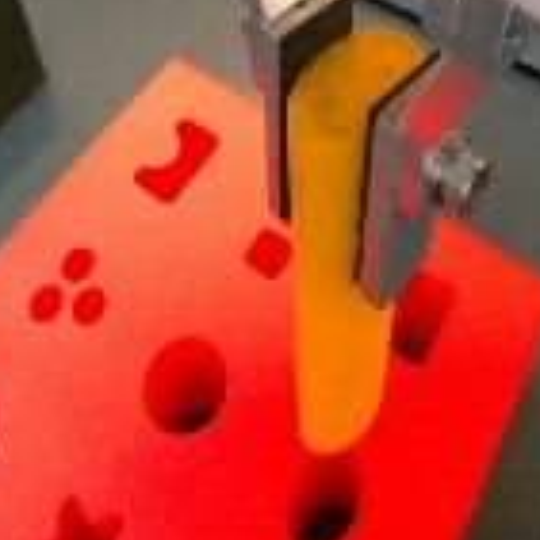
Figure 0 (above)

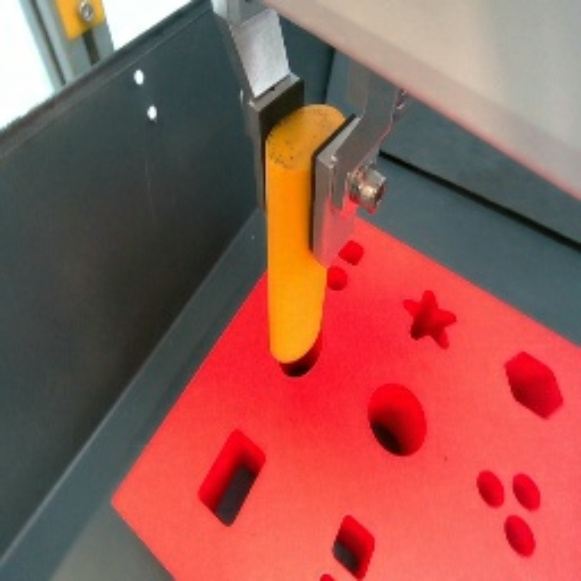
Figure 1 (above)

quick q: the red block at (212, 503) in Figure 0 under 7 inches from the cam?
no
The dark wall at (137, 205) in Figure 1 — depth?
10.0 inches
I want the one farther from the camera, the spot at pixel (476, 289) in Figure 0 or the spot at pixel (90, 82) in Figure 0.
the spot at pixel (90, 82) in Figure 0
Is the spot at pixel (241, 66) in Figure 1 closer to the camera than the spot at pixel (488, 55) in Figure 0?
no
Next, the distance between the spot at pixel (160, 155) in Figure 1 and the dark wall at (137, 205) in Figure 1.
1.3 inches
